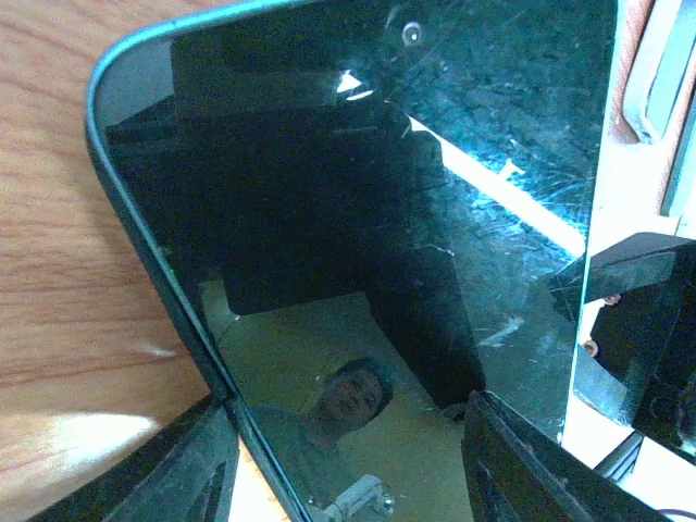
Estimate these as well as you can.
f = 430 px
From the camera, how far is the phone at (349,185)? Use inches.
3.1
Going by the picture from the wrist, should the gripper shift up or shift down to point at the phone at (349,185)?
up
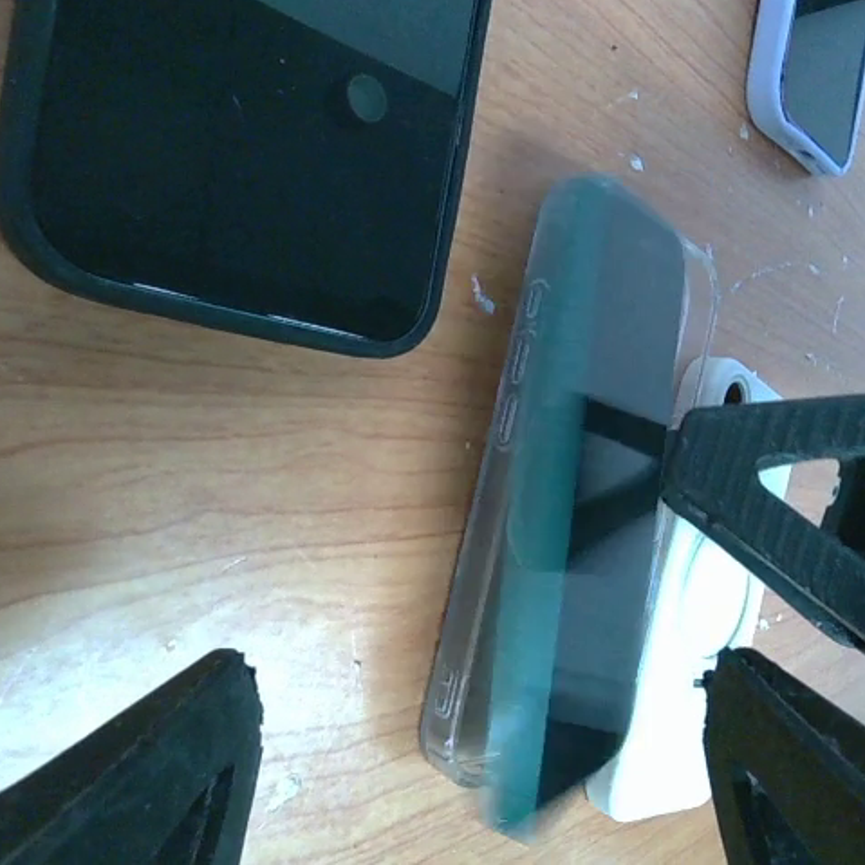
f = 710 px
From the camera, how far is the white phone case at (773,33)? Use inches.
9.1
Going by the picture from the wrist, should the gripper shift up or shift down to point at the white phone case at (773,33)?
up
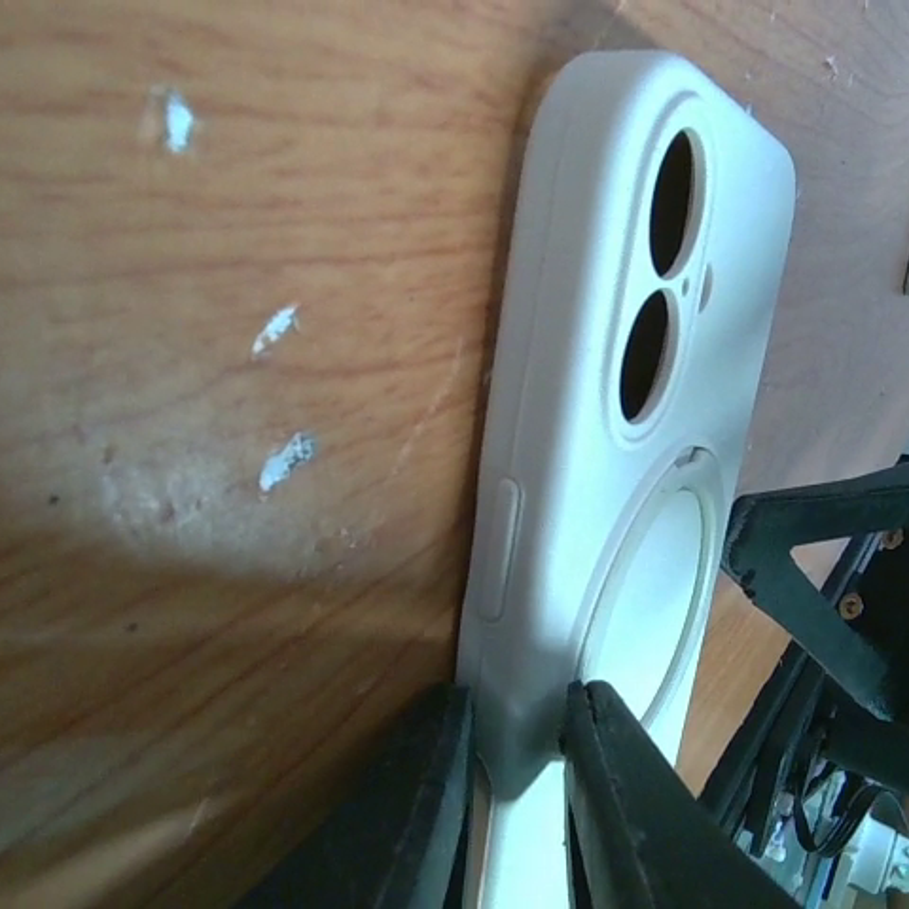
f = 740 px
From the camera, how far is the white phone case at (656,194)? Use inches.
3.3
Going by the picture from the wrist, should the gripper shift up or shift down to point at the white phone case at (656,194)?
up
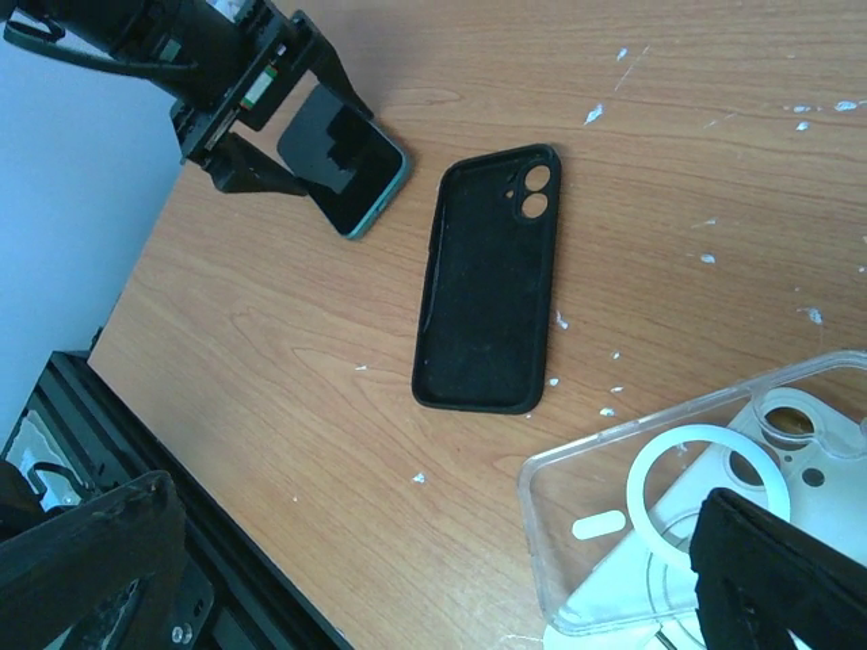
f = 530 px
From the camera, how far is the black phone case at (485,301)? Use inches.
11.6
